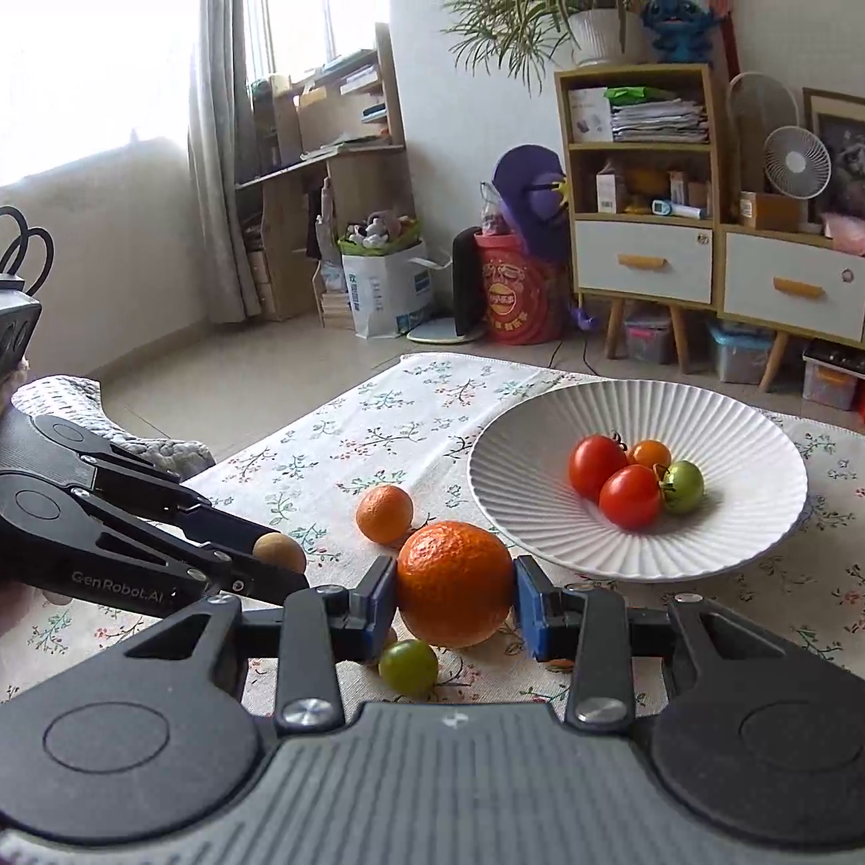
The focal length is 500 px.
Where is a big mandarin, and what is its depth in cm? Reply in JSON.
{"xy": [456, 571], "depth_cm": 13.5}
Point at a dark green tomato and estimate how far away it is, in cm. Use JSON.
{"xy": [681, 484], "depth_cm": 26.9}
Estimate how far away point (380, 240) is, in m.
1.523
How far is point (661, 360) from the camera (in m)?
1.231
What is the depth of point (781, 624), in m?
0.204
